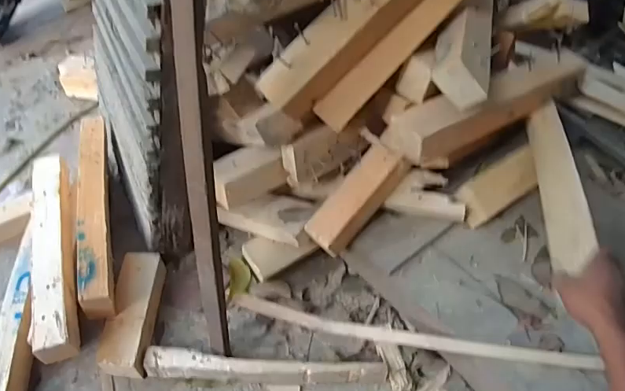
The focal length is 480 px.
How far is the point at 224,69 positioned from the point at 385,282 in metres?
0.459

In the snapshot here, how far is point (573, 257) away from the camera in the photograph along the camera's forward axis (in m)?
0.591

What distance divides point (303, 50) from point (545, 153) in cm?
46.1

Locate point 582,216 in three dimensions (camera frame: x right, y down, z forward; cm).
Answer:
(40.2, 2.7, 63.8)

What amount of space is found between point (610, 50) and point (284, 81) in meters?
1.317

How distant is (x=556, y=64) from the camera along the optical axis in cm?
88.9

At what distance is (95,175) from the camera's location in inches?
36.95

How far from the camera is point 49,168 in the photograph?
3.172ft

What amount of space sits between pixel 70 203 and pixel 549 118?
0.995 metres

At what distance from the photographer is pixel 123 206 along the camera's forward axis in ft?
3.717

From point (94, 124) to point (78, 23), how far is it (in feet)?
3.786

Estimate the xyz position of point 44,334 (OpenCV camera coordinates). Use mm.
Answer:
(-446, 231, 694)

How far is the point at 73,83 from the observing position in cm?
134.0

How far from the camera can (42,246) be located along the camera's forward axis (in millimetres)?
824

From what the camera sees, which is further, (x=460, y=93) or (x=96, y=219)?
(x=96, y=219)

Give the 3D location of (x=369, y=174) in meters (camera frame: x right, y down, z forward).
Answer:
(0.097, -0.036, 0.818)

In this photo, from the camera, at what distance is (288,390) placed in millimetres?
780

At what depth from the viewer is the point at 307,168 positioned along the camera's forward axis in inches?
33.11

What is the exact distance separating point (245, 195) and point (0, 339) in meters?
0.546
